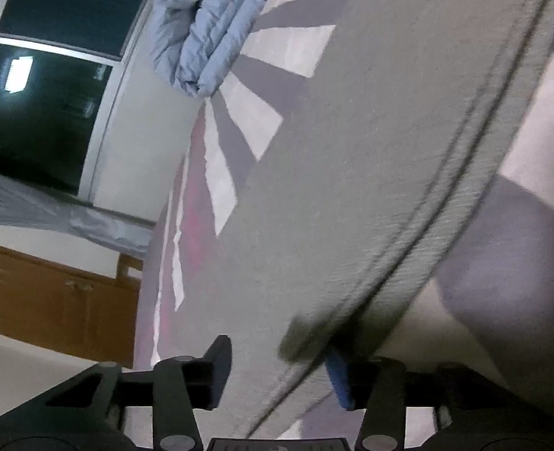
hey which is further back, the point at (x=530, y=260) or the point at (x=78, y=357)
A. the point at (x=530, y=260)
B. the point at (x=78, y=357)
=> B
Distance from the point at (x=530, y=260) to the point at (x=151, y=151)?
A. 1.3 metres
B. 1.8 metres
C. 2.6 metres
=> B
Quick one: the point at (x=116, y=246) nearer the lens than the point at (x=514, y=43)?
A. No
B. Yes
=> A
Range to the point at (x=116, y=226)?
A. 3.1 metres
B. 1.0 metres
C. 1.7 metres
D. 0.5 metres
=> C
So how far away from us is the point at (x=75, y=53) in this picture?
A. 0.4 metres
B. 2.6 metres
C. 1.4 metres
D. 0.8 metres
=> C
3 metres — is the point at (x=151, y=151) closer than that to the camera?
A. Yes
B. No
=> A
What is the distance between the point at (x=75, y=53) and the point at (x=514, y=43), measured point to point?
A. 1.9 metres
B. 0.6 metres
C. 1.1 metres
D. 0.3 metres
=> A
